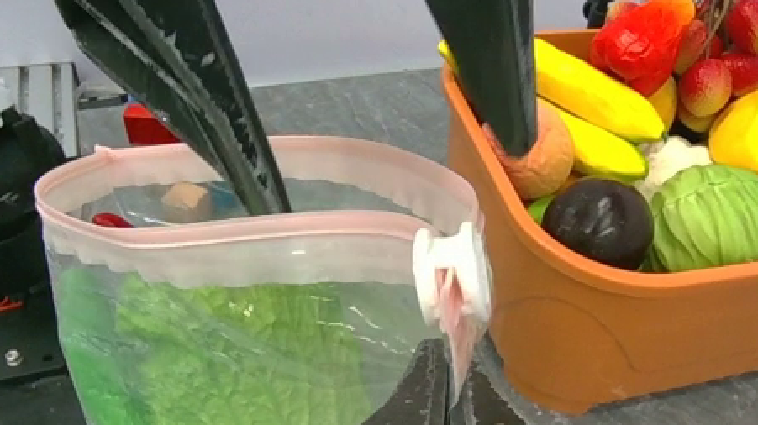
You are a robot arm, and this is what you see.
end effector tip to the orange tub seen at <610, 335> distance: 30.9 cm
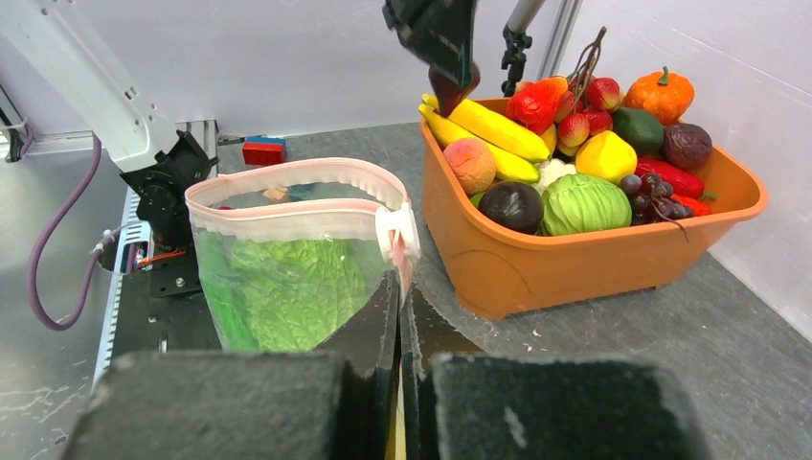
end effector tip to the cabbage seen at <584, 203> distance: 31.5 cm
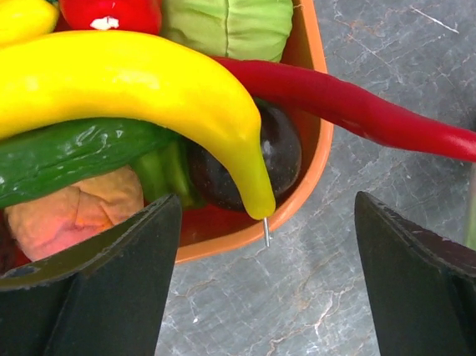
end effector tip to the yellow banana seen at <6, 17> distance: 12.4 cm
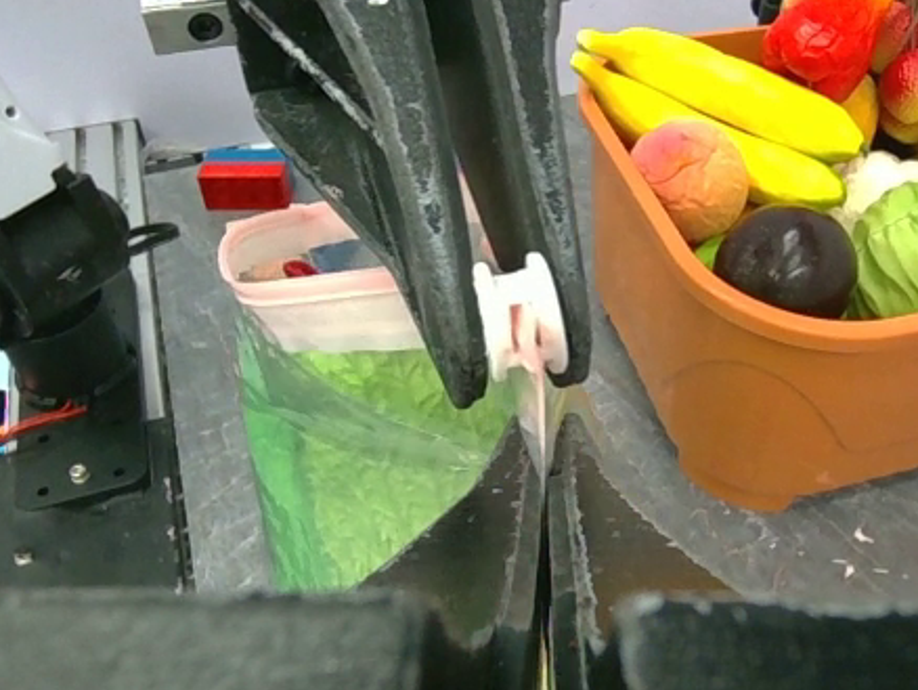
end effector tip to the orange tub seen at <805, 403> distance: 30.7 cm
